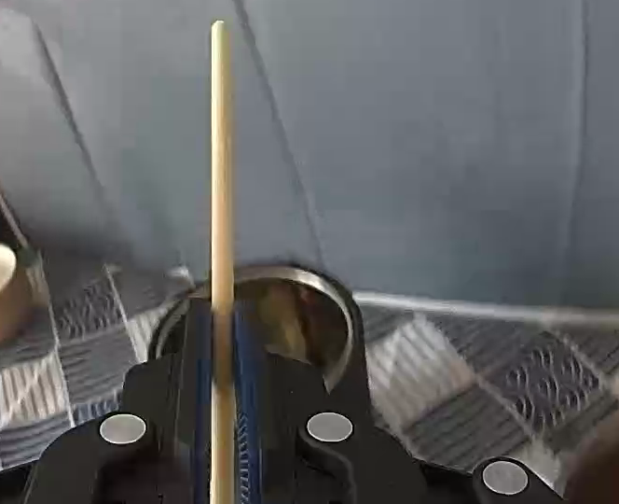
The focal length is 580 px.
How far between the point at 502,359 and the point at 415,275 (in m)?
0.097

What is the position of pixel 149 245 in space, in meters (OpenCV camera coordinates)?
(-0.154, -0.005, 0.541)

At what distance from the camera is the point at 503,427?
14.95 inches

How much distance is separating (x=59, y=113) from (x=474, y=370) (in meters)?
0.408

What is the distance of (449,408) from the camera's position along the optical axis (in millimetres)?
402

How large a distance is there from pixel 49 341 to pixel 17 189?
0.179 meters

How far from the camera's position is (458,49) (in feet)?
1.017

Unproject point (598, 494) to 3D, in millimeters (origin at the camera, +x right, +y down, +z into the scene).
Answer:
(187, 156, 307)

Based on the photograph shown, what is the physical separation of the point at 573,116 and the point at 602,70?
3.5 centimetres

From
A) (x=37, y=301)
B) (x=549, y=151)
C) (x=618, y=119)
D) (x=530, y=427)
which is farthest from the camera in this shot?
(x=37, y=301)

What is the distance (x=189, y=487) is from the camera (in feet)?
0.238

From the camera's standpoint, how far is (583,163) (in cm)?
33.3

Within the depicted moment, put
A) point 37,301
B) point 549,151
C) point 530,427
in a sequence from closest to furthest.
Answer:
point 549,151
point 530,427
point 37,301

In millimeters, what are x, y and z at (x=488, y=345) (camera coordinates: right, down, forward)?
(142, 76, 434)

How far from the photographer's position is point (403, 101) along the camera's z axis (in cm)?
34.7

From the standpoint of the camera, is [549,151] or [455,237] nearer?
[549,151]

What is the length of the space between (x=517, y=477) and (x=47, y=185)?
22.03 inches

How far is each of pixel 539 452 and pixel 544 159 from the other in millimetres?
195

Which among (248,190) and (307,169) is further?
(248,190)

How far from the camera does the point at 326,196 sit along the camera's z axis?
42.3 centimetres

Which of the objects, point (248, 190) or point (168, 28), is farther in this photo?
point (248, 190)

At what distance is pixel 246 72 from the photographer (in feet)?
1.208

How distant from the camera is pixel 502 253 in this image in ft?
1.333
